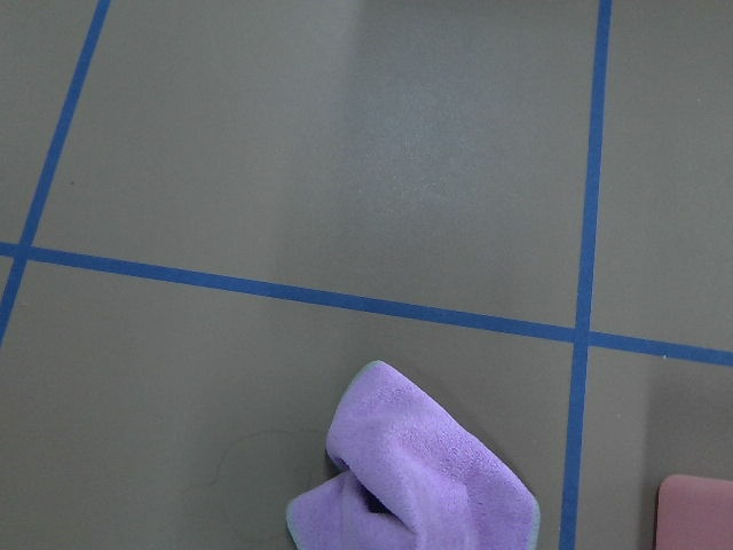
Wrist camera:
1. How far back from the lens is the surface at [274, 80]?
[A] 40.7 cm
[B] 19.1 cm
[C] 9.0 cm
A
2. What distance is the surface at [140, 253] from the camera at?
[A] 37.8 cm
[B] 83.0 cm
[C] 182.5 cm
A
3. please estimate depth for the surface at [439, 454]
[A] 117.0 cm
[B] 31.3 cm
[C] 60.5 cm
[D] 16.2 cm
B
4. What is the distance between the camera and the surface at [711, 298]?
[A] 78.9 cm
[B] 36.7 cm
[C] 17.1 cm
B
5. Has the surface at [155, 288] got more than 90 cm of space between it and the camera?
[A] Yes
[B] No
B
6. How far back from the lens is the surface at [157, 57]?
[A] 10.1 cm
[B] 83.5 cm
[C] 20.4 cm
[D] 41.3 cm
D
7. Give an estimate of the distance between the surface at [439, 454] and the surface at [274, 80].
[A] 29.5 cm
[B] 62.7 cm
A
